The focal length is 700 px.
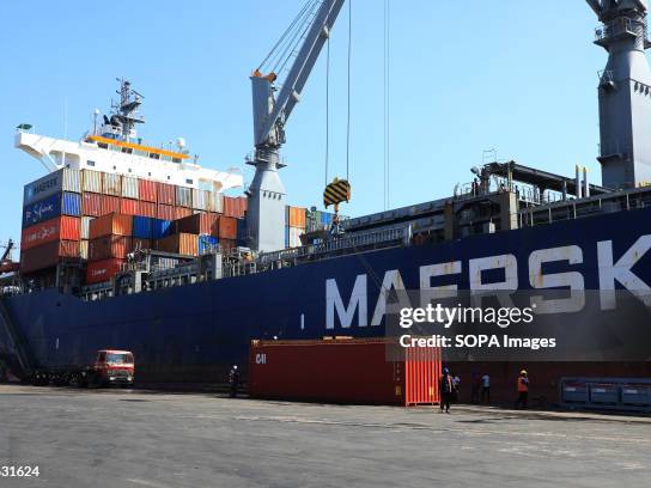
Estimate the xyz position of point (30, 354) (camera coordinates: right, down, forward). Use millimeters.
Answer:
(-24051, 9025, 57266)

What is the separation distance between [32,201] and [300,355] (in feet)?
107

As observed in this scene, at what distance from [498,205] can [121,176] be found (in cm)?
3217

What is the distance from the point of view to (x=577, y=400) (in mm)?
23557

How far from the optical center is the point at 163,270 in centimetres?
4675

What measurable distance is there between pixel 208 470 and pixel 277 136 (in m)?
35.8

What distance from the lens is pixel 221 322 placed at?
40.2 m

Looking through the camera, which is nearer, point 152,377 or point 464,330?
point 464,330

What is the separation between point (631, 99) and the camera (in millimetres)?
29626

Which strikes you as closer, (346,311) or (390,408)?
(390,408)

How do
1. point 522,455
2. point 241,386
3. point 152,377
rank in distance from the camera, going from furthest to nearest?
point 152,377 → point 241,386 → point 522,455

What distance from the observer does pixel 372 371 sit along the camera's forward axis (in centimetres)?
2727

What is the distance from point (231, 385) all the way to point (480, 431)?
58.2ft

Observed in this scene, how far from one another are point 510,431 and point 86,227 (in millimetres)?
40105

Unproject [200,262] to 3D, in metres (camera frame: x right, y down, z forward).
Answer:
(-7.74, 1.15, 43.56)

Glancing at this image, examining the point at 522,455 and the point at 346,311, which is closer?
the point at 522,455

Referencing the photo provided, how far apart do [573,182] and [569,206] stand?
27.2 feet

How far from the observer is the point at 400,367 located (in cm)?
2643

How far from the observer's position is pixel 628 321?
23.2 meters

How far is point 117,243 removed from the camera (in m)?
48.1

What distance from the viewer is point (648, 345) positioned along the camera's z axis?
22.8 meters

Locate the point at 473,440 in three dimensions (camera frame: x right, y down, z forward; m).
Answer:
(3.07, 4.09, 14.68)

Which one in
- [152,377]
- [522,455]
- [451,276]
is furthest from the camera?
[152,377]
